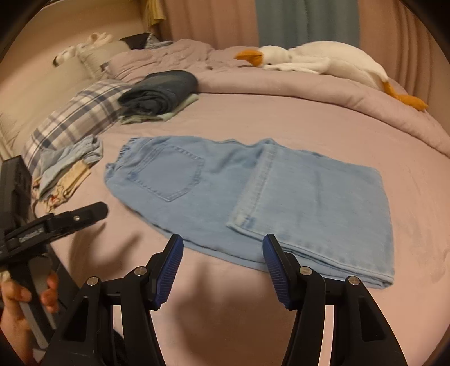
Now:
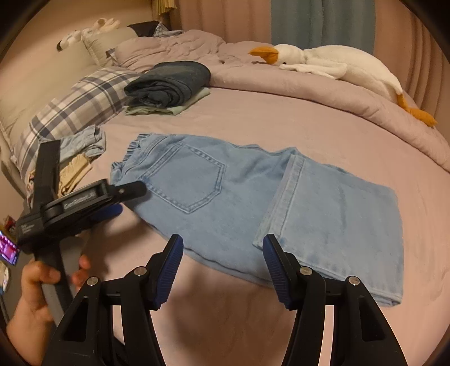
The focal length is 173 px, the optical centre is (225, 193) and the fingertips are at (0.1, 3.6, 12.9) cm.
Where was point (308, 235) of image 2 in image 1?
[280, 215]
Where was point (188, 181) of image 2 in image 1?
[169, 174]
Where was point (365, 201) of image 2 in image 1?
[344, 181]
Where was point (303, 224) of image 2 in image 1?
[276, 205]
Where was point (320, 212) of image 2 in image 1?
[293, 193]
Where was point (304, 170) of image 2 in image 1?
[277, 157]
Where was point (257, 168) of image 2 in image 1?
[233, 159]
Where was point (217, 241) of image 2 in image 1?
[192, 224]
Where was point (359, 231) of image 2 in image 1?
[338, 211]
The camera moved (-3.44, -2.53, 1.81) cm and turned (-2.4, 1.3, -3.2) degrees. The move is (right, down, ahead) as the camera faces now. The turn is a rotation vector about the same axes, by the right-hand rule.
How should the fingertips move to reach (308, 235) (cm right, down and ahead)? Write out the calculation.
Match in image 1: (280, 215)
Lens distortion: too large to triangulate
Estimated depth ~ 16.7 cm
Right of the camera ~ 8.8 cm
Down from the camera ~ 4.5 cm
Offset = (right, down, depth) - fingertips = (8.8, 4.5, 16.7) - (0.1, 3.6, 12.9) = (8.7, 0.9, 3.8) cm
Between the fingers? no
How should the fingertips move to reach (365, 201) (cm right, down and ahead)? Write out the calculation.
Match in image 1: (344, 181)
Lens distortion: too large to triangulate
Estimated depth ~ 18.1 cm
Right of the camera ~ 19.4 cm
Down from the camera ~ 1.1 cm
Offset = (right, down, depth) - fingertips = (19.4, 1.1, 18.1) - (0.1, 3.6, 12.9) = (19.3, -2.5, 5.2) cm
Between the fingers? no
